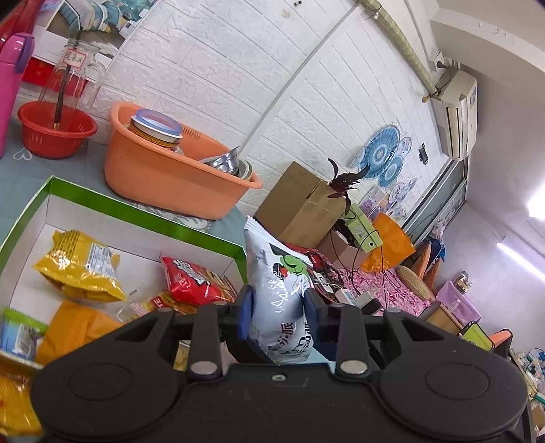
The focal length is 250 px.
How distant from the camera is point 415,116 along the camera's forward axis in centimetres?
108.3

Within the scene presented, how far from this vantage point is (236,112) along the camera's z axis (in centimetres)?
62.2

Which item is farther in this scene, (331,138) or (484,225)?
(484,225)

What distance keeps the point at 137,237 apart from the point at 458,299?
112.14 inches

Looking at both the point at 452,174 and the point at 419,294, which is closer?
the point at 419,294

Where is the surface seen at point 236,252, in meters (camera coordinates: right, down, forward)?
(-0.060, 0.027, 0.353)

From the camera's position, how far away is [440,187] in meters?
2.023

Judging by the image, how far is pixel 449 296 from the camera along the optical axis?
7.303 feet

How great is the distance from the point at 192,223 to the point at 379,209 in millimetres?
1341

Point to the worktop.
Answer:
[20, 177]

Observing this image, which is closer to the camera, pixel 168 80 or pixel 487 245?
pixel 168 80

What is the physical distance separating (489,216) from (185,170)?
370.9cm

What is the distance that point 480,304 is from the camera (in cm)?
260.9

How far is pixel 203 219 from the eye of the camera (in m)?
0.492

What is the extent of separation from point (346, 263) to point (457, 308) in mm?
2050

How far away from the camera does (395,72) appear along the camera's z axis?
805mm

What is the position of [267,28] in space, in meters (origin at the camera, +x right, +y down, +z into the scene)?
(-0.031, -0.515, 0.487)

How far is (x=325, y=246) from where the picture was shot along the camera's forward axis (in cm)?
101.3
